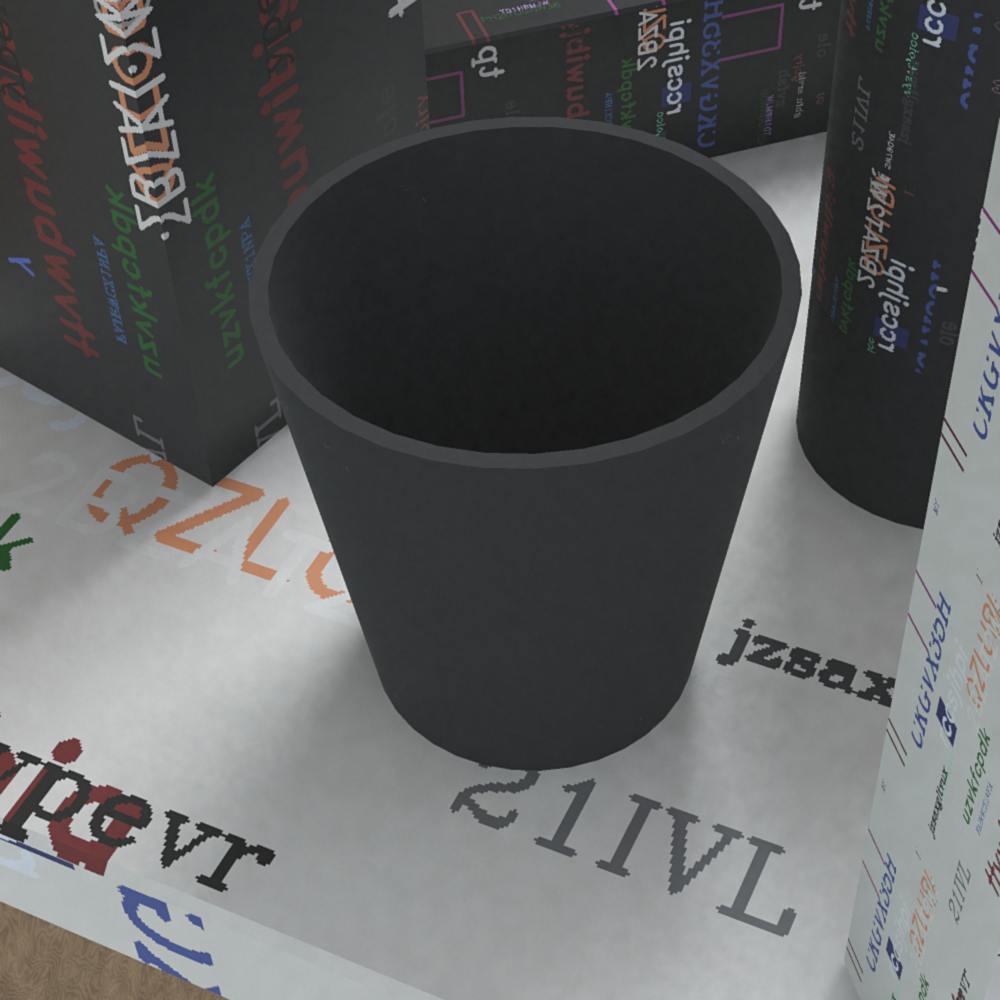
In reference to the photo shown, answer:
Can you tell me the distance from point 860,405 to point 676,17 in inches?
4.65

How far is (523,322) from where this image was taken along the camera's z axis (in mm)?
350

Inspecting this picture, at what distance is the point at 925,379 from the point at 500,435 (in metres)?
0.080

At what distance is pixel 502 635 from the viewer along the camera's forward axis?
12.00 inches

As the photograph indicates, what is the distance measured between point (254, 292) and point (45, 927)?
1.949ft

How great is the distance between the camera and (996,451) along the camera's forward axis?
212 mm

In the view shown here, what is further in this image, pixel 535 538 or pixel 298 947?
pixel 298 947

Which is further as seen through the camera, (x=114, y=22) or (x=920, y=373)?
(x=920, y=373)

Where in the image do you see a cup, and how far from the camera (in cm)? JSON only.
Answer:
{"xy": [528, 352], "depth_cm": 35.4}

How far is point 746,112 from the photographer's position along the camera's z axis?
0.461 m

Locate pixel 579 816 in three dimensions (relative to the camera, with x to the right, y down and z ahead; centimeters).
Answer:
(1.4, 5.5, 33.4)

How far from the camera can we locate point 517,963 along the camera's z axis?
31.4 centimetres

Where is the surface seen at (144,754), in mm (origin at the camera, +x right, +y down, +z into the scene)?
(-64, 46, 346)

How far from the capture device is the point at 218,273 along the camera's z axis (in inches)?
14.33

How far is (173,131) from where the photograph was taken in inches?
13.25

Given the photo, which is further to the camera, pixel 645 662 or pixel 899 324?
pixel 899 324

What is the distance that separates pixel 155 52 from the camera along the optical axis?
32.4 centimetres

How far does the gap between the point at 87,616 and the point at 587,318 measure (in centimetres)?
11.3
